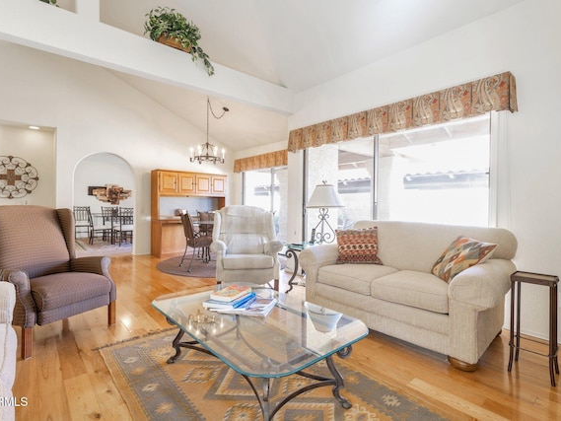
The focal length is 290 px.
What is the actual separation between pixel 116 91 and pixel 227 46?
3.20 meters

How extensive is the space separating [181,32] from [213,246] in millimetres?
2448

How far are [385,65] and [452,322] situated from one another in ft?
9.72

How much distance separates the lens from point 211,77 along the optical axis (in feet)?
11.9

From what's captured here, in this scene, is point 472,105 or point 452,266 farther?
point 472,105

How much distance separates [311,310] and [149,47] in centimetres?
315

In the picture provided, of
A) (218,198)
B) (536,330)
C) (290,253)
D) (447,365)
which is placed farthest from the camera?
(218,198)

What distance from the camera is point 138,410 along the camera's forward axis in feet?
4.93

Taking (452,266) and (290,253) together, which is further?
(290,253)

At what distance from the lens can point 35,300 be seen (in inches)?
80.0

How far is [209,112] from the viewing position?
633cm

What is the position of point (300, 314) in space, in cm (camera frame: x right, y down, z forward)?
(13, 68, 191)

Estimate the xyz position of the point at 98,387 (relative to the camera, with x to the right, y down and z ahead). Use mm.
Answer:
(-1075, 1044, 1685)

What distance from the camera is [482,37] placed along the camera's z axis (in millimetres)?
2809

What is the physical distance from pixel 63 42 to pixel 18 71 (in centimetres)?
354

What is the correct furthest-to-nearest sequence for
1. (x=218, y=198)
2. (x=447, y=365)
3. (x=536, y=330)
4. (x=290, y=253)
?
(x=218, y=198), (x=290, y=253), (x=536, y=330), (x=447, y=365)

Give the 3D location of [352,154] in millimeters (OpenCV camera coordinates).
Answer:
(1073, -844, 4417)

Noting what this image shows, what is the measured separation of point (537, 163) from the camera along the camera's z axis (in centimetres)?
255

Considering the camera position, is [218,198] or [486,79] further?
[218,198]

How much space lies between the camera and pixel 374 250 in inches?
116

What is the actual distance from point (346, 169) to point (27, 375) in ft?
13.7

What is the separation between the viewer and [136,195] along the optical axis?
6.18 meters

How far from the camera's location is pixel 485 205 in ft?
9.74
